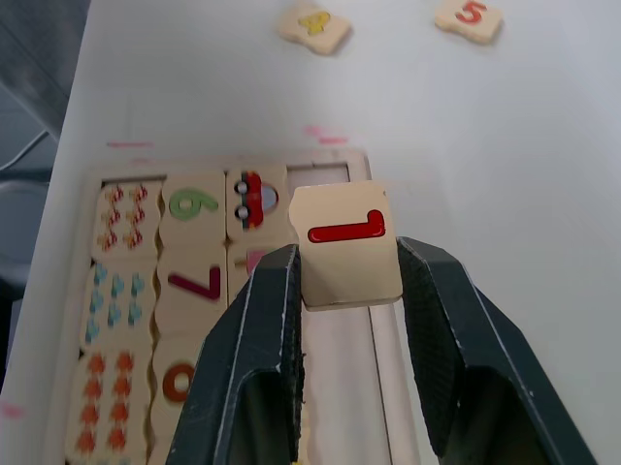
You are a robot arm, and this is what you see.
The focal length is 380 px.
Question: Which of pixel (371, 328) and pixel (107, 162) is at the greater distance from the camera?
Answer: pixel (107, 162)

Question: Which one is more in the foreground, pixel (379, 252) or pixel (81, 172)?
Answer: pixel (379, 252)

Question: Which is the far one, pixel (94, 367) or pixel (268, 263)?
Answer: pixel (94, 367)

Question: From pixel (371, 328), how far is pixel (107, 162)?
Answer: approx. 14.5 centimetres

